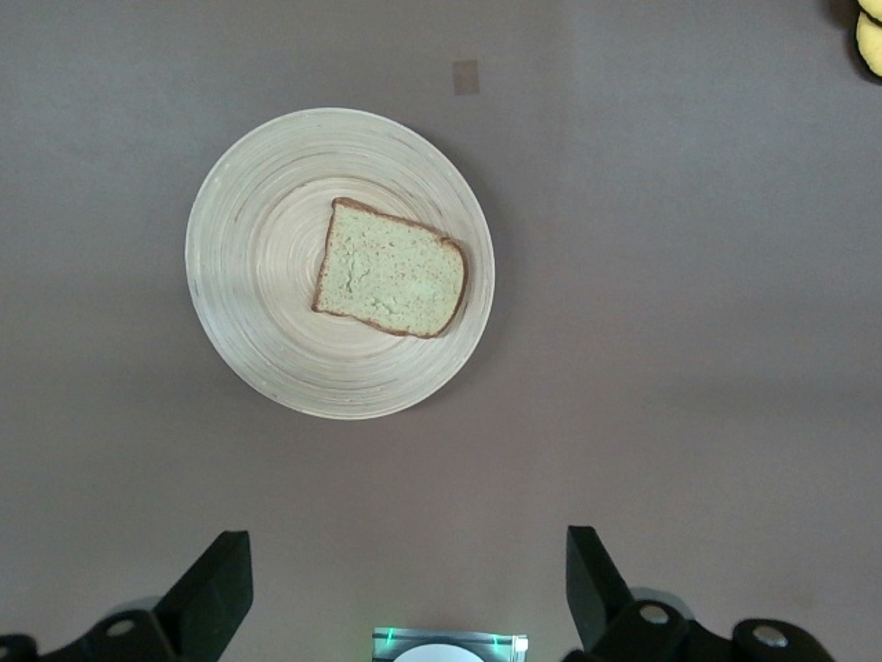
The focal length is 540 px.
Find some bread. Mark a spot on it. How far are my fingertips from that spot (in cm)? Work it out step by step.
Where the fingertips would meet: at (411, 539), depth ≈ 16.4 cm
Bread: at (389, 269), depth ≈ 52.0 cm
Forward = object depth - fingertip depth = 52.0 - 16.4 = 35.6 cm
Right of the fingertips ≈ -4.4 cm
Down from the fingertips ≈ -12.8 cm
Distance = sqrt(forward^2 + right^2 + down^2) = sqrt(35.6^2 + (-4.4)^2 + (-12.8)^2) = 38.1 cm
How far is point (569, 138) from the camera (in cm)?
51.0
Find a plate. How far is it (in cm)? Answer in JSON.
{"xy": [255, 297], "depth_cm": 54.9}
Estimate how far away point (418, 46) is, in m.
0.496
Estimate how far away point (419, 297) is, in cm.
52.1
